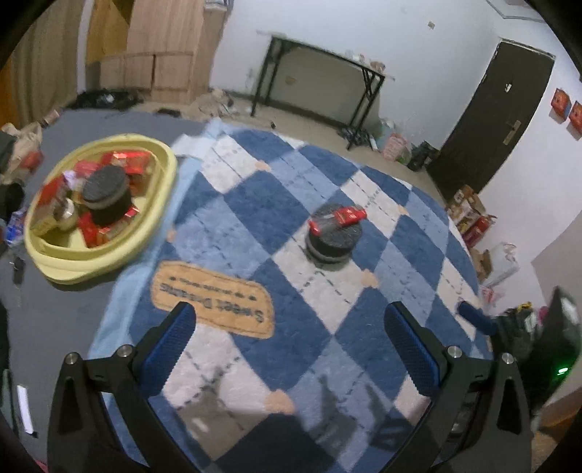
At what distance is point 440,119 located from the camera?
1668 millimetres

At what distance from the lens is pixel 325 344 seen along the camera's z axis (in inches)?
9.45

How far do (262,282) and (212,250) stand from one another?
0.077 metres

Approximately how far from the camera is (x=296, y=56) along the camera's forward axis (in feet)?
4.859

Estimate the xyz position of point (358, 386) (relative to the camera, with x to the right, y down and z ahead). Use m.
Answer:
(0.082, 0.173, 0.212)

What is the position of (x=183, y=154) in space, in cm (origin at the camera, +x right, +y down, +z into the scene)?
(-19.3, -15.6, 35.7)

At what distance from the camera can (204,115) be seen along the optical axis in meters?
1.425

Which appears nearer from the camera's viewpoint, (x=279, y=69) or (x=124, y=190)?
(x=124, y=190)

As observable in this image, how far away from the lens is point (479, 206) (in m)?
1.019

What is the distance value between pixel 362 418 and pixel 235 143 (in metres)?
0.496

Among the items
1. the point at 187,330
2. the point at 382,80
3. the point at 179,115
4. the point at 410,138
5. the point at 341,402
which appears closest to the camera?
the point at 187,330

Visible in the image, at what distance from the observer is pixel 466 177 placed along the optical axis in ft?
4.921

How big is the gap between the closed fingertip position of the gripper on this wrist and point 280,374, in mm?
135

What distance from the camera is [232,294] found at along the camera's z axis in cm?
25.0

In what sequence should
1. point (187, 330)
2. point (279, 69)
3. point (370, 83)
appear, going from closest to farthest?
point (187, 330)
point (370, 83)
point (279, 69)

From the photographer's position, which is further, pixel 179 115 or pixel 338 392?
pixel 179 115

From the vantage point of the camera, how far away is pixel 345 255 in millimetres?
293

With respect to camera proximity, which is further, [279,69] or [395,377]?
[279,69]

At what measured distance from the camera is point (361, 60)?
121.2 centimetres

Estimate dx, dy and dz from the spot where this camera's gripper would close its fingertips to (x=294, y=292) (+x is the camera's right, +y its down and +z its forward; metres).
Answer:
(0.007, 0.031, 0.141)

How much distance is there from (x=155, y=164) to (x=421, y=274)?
486 mm

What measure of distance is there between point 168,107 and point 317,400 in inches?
79.80

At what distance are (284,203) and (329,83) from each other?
1.927 metres

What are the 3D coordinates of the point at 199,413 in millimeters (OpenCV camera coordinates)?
(-89, 175, 160)

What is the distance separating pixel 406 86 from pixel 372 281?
2.156 m

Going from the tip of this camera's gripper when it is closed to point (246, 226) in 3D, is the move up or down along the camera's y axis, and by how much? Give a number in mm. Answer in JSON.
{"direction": "up", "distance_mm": 53}

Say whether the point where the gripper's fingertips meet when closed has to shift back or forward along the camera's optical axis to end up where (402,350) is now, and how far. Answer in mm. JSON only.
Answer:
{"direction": "back", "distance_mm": 49}
